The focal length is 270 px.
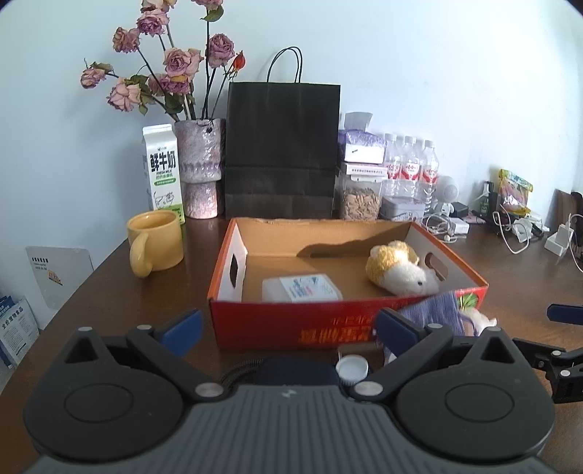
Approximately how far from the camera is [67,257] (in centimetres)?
79.0

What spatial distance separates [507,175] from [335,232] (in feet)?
2.447

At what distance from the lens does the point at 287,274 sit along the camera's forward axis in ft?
1.416

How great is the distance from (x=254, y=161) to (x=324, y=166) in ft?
0.527

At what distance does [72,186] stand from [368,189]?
3.051ft

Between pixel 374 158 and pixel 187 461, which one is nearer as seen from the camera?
pixel 187 461

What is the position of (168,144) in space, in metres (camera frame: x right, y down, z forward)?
(-0.264, -0.216, 0.526)

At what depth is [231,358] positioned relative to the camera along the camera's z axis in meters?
0.268

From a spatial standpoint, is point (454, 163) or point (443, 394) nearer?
point (443, 394)

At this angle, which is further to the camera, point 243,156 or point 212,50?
point 243,156

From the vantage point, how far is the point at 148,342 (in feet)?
0.262

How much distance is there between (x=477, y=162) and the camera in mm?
717

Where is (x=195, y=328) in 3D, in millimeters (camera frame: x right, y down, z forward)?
(-46, 41, 122)

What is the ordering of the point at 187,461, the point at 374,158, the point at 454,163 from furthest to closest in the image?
the point at 454,163 > the point at 374,158 > the point at 187,461

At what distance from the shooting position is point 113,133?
2.098 ft

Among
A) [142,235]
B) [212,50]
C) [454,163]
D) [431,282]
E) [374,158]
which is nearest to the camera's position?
[431,282]

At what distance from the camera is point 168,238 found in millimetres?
413

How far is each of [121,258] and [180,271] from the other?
0.148m

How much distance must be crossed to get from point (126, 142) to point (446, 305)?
0.841m

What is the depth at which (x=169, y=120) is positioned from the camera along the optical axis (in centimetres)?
63.9

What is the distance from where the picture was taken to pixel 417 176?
686 mm

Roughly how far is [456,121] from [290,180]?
1.839 ft

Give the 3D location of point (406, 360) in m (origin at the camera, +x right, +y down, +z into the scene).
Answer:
(0.035, 0.036, 0.072)
